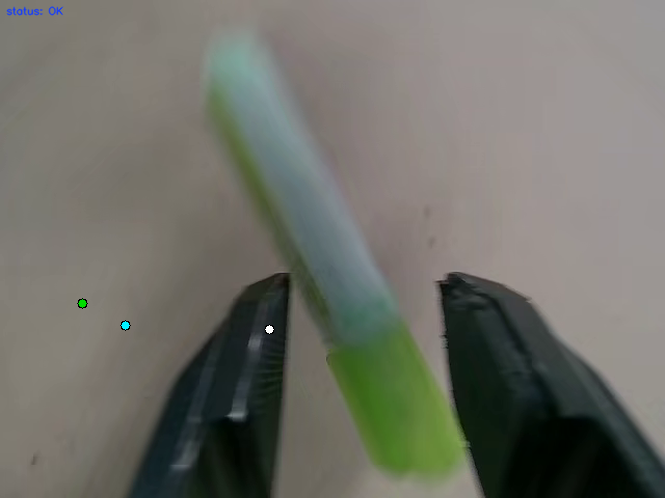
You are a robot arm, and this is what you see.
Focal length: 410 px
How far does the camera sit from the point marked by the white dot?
0.076 m
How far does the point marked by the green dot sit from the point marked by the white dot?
0.066 m
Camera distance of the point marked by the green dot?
0.111 m
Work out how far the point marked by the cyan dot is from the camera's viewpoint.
0.111 m
